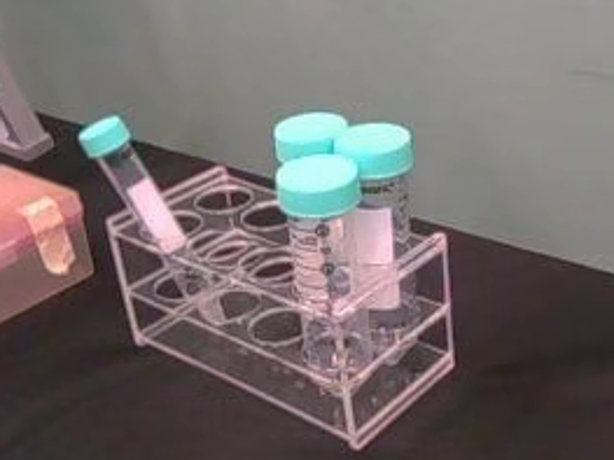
Measured from the camera, the spot at pixel (54,47) is 145.7 cm away.
In this image, the spot at pixel (36,40) is behind the spot at pixel (3,311) by roughly 94.7 cm.
The camera is separated from the spot at pixel (269,458) by 41.1 cm.
